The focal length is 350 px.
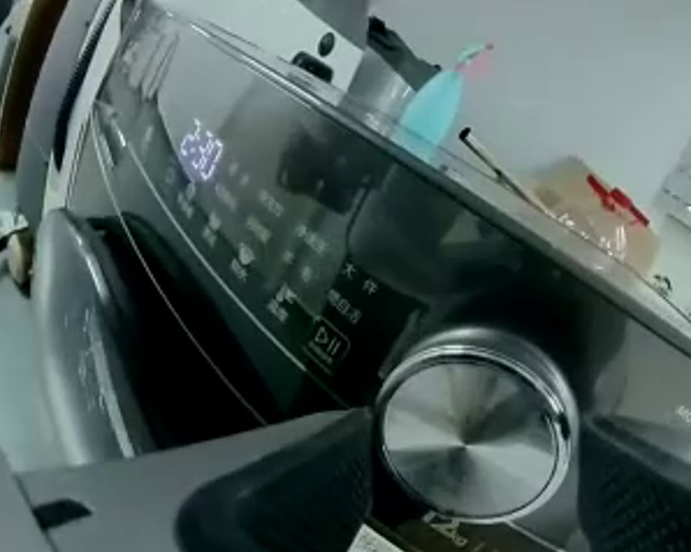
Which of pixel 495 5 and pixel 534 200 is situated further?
pixel 495 5

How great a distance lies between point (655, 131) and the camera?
1.153 metres

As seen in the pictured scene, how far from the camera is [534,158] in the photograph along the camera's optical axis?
138.4 centimetres

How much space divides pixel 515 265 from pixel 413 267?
0.035 meters

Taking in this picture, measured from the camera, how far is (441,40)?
148.8 centimetres

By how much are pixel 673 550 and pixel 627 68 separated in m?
1.829

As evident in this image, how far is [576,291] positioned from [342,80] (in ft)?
2.816

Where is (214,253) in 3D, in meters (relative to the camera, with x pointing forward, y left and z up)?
(0.175, 0.062, 0.010)

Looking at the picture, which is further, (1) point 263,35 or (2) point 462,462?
(1) point 263,35

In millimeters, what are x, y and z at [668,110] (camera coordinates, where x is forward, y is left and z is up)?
(1079, -1470, 805)

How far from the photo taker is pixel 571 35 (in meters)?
1.140

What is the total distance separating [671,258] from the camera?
4.388 m

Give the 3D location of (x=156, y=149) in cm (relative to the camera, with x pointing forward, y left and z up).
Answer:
(21.3, 11.9, 7.3)

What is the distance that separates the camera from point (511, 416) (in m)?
0.091

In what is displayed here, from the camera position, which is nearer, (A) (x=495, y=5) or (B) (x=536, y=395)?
(B) (x=536, y=395)

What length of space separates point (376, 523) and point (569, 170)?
1.479 meters

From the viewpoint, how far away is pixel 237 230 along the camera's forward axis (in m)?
0.164

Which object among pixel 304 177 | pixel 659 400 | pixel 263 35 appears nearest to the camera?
pixel 659 400

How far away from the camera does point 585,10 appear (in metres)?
1.067

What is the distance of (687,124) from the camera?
1.214m

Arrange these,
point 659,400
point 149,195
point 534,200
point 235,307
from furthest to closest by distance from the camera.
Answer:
1. point 534,200
2. point 149,195
3. point 235,307
4. point 659,400

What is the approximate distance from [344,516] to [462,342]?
5.9 centimetres

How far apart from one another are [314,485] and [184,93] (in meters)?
0.209
